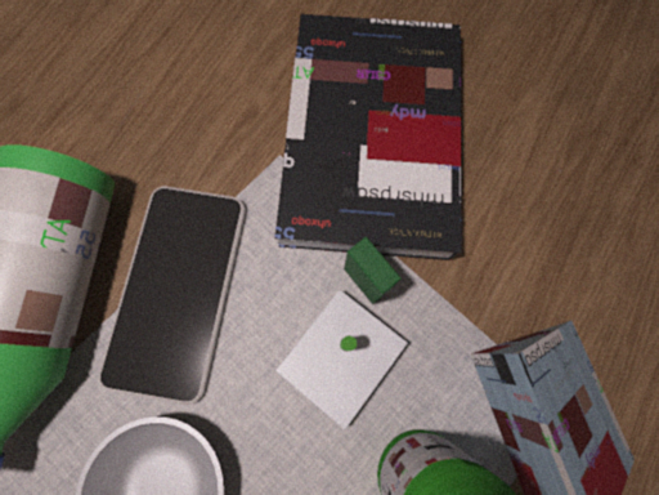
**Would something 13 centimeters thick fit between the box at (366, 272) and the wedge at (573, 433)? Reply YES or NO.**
NO

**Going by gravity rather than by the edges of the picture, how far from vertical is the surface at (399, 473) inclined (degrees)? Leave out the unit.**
0

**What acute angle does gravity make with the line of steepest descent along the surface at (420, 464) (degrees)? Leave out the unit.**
0

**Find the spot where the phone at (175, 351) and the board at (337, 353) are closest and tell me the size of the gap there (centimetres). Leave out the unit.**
5

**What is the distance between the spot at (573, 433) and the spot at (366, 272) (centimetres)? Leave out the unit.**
14

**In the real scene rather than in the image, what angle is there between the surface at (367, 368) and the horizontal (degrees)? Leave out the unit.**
0

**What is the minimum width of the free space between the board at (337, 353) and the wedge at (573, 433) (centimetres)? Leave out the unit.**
5

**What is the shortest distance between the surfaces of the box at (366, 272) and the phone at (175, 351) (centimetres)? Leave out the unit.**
8

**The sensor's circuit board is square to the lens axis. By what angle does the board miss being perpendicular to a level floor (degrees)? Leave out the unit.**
75

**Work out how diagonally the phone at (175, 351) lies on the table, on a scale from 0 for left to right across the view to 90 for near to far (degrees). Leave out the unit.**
81

